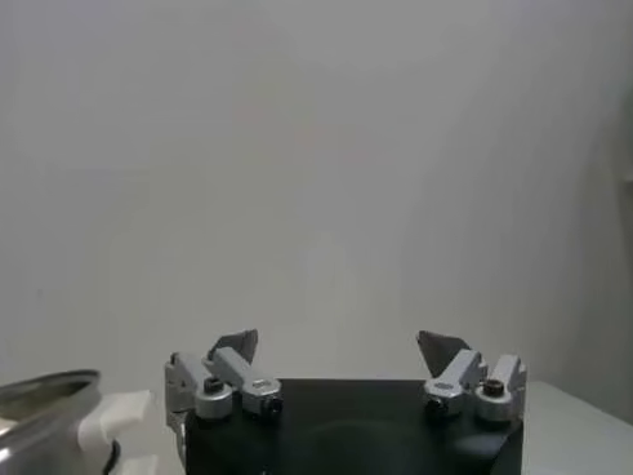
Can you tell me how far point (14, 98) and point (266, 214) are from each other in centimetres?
42.2

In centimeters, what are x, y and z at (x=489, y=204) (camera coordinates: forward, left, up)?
(69.0, -28.4, 5.4)

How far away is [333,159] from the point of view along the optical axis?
67.2cm

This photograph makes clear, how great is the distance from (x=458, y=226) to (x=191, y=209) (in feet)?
1.398

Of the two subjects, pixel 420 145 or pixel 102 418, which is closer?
pixel 102 418

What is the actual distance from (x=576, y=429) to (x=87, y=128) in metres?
0.788

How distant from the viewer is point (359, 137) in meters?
0.676

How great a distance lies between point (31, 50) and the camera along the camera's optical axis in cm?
64.5

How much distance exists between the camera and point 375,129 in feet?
2.225

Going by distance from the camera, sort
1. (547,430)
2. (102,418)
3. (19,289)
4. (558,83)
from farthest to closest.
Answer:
(558,83), (19,289), (547,430), (102,418)

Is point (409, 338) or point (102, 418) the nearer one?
point (102, 418)

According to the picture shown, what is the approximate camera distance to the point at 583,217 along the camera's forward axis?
702 millimetres

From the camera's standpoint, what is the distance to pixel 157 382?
643 millimetres

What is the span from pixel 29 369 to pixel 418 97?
0.738 m

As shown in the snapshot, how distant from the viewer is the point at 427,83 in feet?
2.252

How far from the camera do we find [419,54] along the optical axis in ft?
2.252

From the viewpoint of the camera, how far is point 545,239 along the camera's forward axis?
69.6 cm

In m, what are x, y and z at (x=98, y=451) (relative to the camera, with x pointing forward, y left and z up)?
(0.311, 0.161, -0.158)

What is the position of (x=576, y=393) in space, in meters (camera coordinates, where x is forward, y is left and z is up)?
(0.698, -0.437, -0.260)

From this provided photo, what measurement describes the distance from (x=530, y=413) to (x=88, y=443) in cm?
52.8

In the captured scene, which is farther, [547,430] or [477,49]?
[477,49]

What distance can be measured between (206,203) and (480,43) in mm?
518

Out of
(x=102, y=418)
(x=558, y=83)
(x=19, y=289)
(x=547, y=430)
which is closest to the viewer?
(x=102, y=418)
